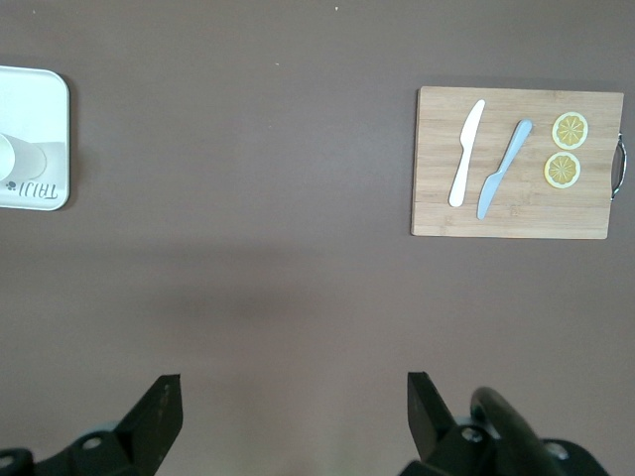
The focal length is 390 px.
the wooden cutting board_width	32.9 centimeters
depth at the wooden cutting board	63.7 centimeters
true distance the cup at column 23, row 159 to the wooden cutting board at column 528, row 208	79.3 centimeters
